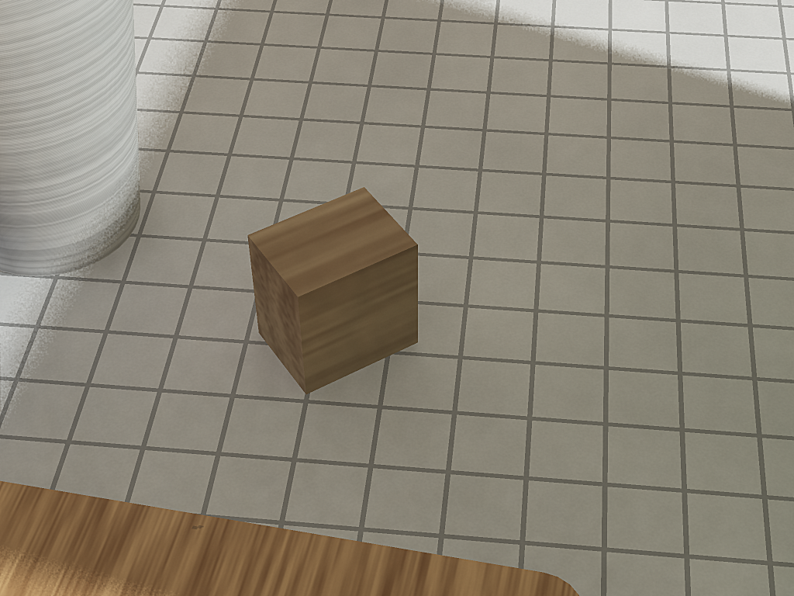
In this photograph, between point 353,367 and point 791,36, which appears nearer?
point 353,367

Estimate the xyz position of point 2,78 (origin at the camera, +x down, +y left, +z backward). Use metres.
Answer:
(-0.053, 0.095, -0.350)

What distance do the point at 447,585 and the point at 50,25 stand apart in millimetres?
160

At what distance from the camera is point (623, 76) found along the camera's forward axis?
46.9cm

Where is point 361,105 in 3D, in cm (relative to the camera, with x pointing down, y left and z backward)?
(-6.1, 1.1, -46.1)

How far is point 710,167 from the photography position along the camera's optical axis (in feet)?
1.435

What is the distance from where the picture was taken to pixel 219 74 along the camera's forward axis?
1.552ft

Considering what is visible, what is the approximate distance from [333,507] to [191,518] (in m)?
0.034

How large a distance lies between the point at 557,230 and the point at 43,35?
0.155m

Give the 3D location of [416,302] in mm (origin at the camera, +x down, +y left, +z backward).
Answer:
(1, -5, -377)

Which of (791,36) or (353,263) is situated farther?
(791,36)

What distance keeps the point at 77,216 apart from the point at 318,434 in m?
0.091

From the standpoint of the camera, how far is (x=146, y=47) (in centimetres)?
48.4

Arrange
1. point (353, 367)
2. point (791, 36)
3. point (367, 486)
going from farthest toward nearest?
point (791, 36) > point (353, 367) > point (367, 486)

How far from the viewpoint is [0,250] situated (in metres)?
0.401

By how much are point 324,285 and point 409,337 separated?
1.57 inches

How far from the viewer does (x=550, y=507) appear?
0.350 metres

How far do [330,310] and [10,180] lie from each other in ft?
0.300

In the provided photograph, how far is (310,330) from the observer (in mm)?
361

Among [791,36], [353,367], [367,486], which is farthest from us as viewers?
[791,36]

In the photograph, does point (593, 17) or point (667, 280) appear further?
point (593, 17)

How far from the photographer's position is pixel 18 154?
1.215ft

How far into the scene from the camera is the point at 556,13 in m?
0.495
